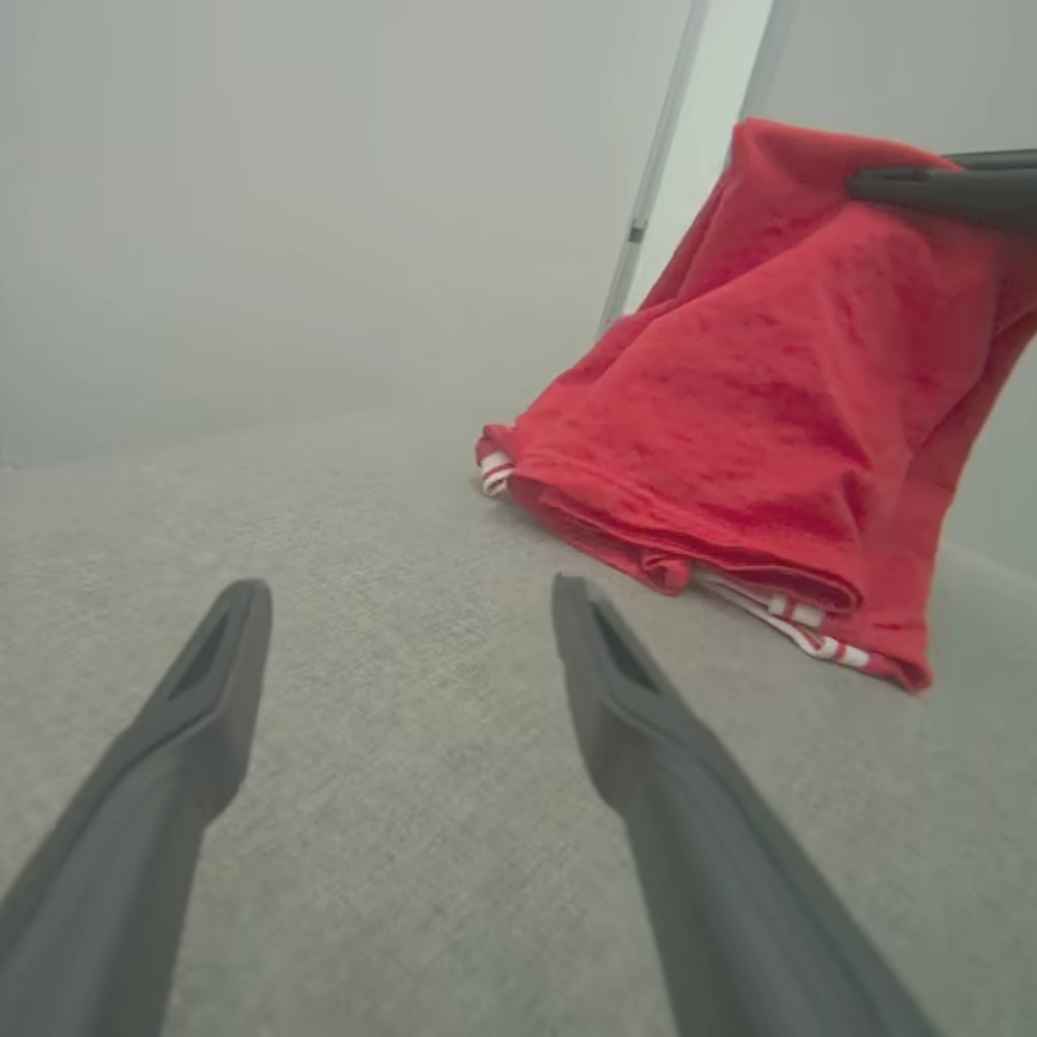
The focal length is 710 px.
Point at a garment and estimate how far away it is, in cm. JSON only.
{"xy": [741, 451], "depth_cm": 29.0}
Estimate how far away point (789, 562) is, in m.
0.265
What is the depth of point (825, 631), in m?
0.265
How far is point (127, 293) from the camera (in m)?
0.573
